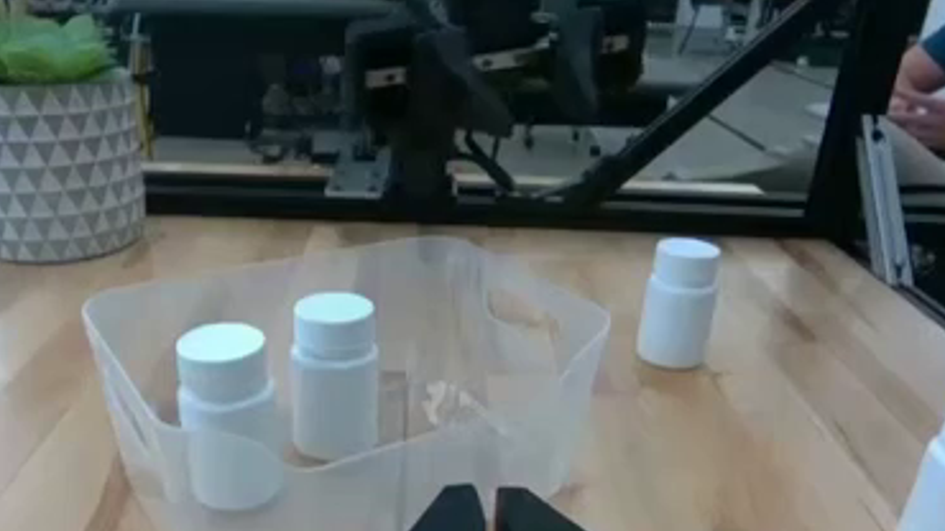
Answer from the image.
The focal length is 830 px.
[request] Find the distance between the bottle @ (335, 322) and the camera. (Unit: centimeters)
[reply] 35.9 cm, roughly.
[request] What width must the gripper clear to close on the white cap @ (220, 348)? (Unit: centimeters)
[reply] That'd be about 3.3 cm.
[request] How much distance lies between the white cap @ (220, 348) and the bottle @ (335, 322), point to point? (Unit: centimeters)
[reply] approx 5.6 cm
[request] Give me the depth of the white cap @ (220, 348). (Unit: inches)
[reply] Around 12.7 in.
